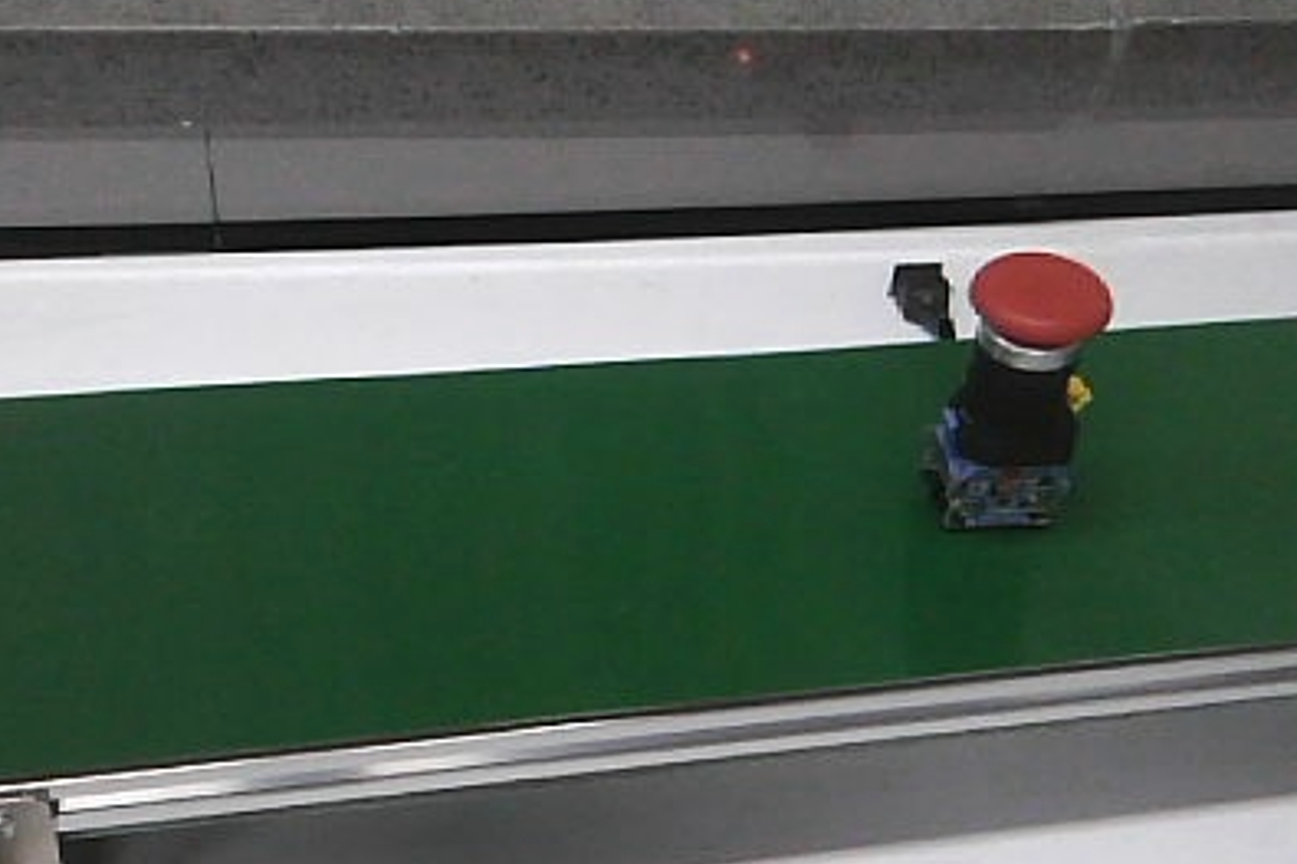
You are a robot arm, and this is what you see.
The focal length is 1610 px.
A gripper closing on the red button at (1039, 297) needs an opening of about 36 mm.
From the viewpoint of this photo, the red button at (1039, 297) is 423 mm away.
